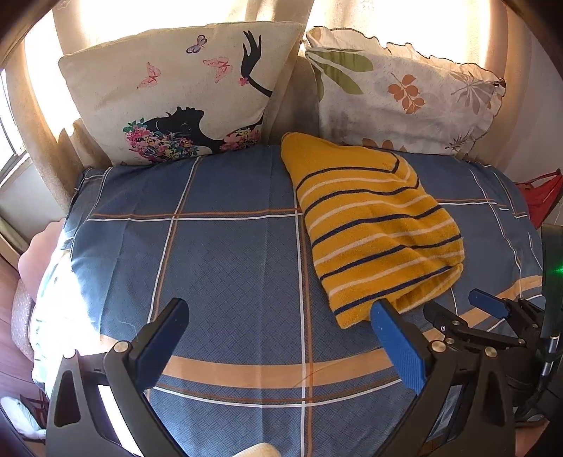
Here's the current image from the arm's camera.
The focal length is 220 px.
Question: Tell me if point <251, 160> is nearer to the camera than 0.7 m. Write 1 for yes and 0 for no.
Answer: 1

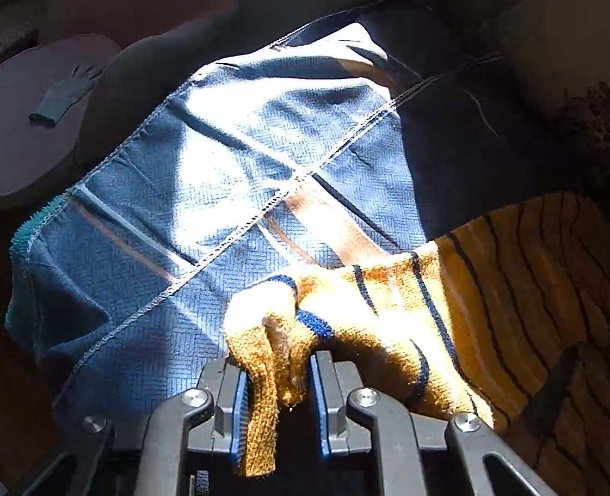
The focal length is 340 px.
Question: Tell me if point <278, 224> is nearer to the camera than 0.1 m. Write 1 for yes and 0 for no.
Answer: 0

